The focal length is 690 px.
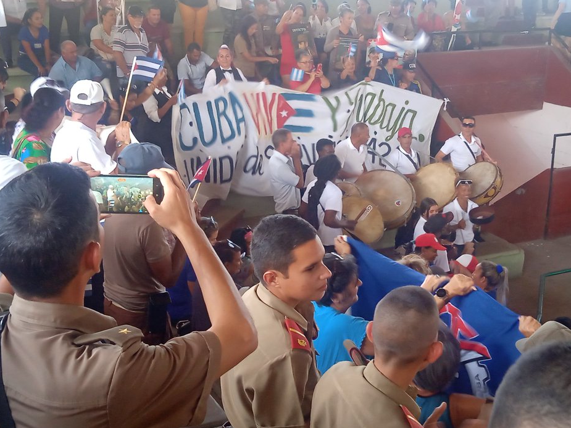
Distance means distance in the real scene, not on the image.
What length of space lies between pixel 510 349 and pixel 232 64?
5569mm

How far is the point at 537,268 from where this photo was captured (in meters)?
9.49

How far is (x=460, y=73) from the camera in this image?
11979mm

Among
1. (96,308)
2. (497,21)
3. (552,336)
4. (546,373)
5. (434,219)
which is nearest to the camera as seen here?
(546,373)

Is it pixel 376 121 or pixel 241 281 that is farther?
pixel 376 121

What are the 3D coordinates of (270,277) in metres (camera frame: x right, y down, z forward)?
(-0.05, 0.23, 2.45)

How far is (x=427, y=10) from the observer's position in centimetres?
1242

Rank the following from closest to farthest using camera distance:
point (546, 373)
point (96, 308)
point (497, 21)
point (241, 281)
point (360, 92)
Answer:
point (546, 373)
point (96, 308)
point (241, 281)
point (360, 92)
point (497, 21)

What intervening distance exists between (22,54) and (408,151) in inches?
195

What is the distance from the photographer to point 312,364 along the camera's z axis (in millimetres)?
2292

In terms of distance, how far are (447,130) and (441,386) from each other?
26.2 feet

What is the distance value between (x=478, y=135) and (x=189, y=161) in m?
6.77

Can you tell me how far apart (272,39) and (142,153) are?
255 inches

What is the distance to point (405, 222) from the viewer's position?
8500 mm

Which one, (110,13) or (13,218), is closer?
(13,218)

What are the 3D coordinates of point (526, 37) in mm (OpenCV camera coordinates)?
(4735, -3470, 13471)

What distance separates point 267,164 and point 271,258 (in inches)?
227

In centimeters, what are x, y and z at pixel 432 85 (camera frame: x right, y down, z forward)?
(236, -207, 1101)

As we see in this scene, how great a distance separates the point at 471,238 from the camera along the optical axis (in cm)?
828

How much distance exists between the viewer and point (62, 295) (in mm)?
1488

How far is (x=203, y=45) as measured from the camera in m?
9.52

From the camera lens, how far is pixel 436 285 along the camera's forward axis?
3708mm
